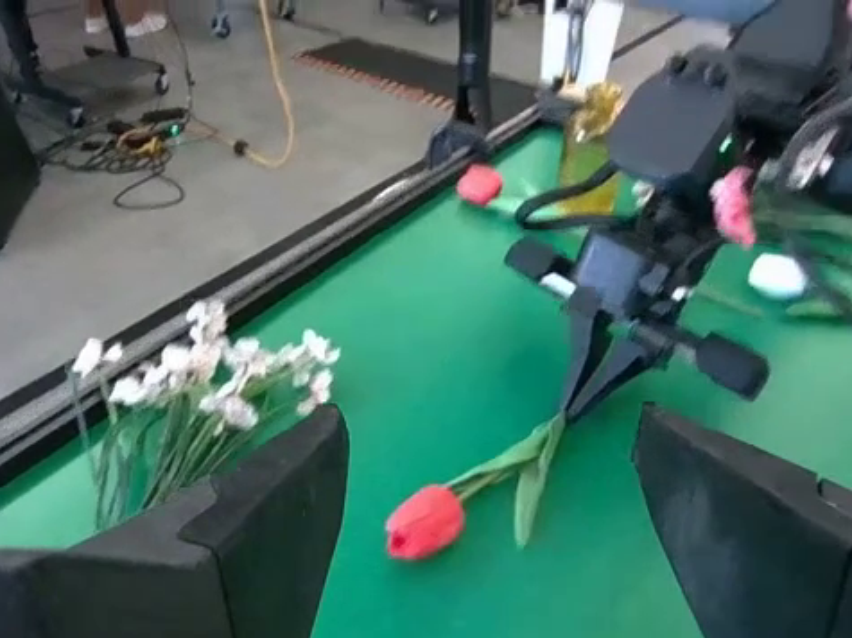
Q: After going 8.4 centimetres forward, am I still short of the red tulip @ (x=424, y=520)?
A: Yes
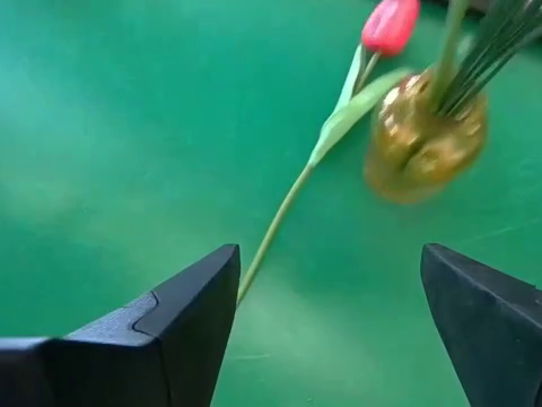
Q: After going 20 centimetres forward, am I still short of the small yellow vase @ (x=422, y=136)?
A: No
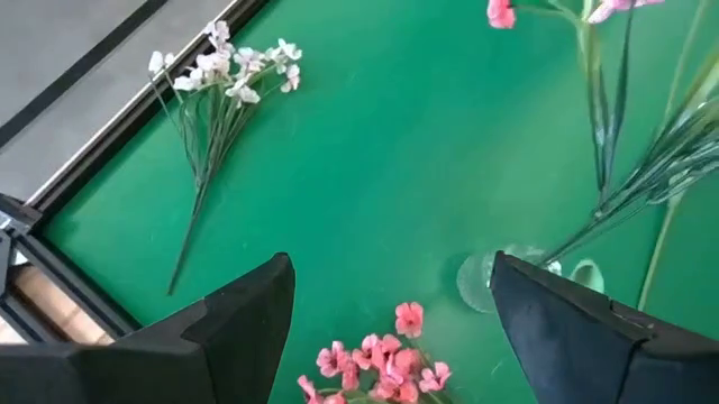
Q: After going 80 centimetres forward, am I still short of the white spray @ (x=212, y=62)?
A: No
